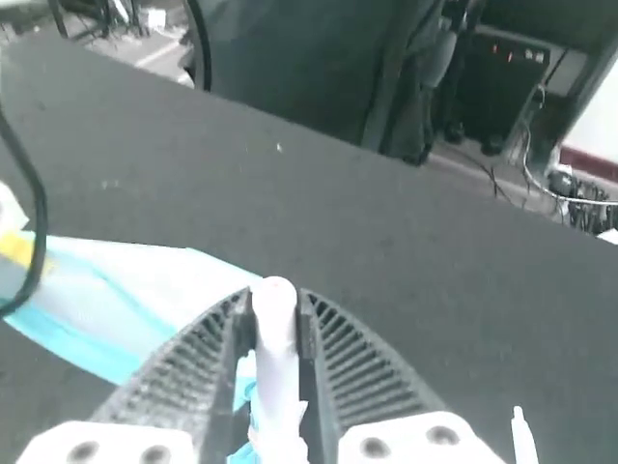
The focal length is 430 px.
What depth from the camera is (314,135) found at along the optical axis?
50.7 cm

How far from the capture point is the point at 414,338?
352mm

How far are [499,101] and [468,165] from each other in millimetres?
231

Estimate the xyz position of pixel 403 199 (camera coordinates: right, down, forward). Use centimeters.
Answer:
(8.9, -3.4, 45.1)

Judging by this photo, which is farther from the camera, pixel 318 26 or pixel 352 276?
pixel 318 26

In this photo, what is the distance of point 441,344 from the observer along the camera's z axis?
1.151 ft

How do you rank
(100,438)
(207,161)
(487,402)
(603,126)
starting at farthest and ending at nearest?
(603,126), (207,161), (487,402), (100,438)

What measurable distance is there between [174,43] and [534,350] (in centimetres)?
210.1

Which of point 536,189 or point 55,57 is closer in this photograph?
point 55,57

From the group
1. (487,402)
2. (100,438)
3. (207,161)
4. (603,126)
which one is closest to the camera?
(100,438)

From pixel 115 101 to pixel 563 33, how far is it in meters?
1.256

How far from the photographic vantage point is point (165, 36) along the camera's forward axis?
2050 millimetres

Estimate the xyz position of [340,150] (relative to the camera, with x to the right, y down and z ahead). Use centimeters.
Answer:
(2.6, -9.3, 49.5)

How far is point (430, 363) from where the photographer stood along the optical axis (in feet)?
1.114

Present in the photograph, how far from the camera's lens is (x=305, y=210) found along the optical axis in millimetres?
433

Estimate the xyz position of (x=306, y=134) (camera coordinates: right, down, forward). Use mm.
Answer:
(-13, -114, 508)

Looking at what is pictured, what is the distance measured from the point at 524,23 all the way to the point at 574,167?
0.576m

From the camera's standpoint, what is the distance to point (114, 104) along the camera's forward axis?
1.711 feet

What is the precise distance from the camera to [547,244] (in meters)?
0.425

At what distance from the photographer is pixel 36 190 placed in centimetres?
42.4

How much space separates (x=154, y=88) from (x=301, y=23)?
245 mm

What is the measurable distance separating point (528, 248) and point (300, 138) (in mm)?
268
